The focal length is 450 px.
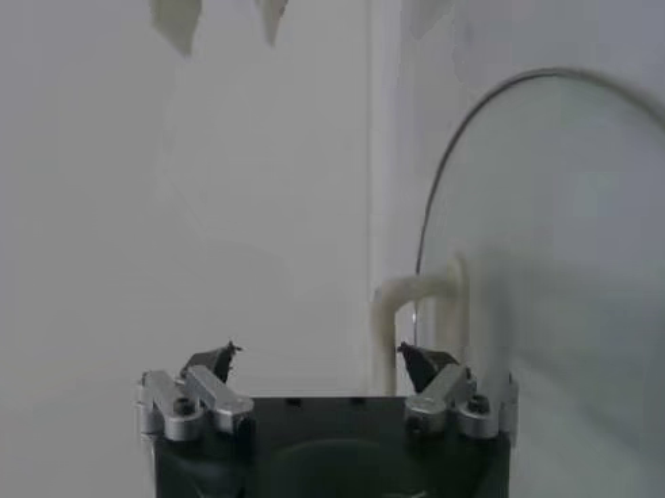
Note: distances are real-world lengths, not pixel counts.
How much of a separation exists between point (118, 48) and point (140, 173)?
6.10 inches

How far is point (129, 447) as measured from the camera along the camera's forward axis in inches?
21.50

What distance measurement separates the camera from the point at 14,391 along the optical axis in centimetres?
51.9

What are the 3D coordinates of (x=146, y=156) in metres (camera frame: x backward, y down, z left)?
(-0.533, -0.115, 0.230)

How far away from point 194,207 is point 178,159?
0.208 feet

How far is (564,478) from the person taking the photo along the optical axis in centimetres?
19.2

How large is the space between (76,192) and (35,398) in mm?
263

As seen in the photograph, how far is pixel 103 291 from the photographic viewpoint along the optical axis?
53.2 centimetres

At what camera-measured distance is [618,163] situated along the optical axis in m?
0.162

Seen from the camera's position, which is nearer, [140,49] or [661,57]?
[661,57]

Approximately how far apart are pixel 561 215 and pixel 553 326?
48 millimetres

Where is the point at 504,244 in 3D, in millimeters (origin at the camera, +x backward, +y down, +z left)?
(-241, -2, -89)

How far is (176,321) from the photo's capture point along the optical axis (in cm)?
54.9

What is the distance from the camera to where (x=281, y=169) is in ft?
1.847

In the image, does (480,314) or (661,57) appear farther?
(480,314)

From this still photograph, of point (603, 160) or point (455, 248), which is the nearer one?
point (603, 160)

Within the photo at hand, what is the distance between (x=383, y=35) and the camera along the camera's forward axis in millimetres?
497
